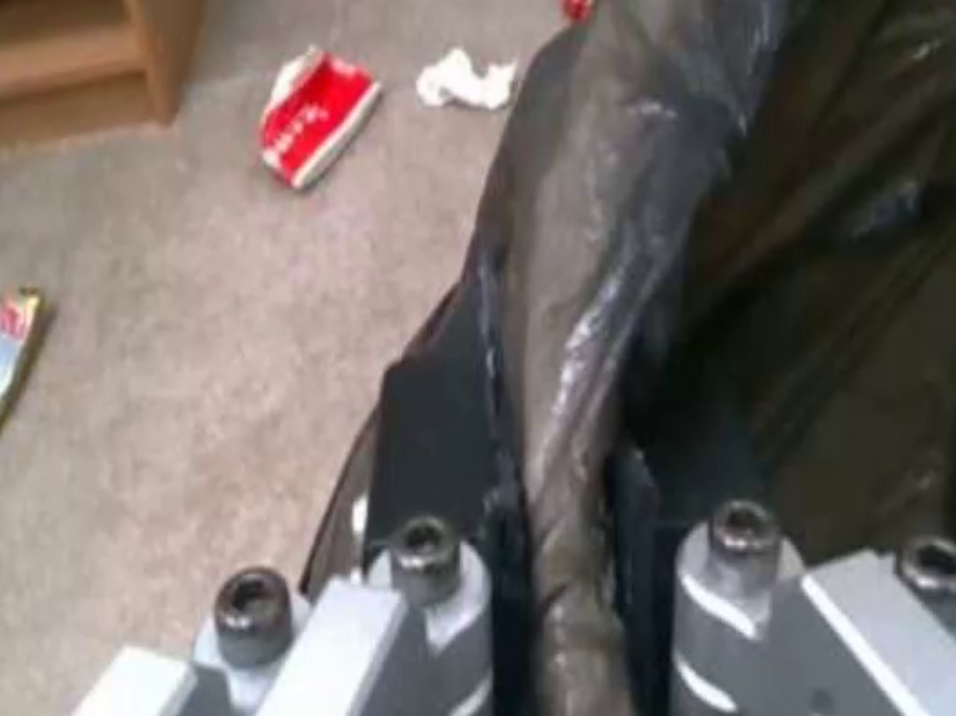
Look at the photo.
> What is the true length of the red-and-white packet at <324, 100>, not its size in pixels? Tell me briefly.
Estimated 14.4 cm.
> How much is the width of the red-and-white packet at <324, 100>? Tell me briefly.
Approximately 9.6 cm.
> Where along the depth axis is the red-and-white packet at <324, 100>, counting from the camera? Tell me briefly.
99.1 cm or so.
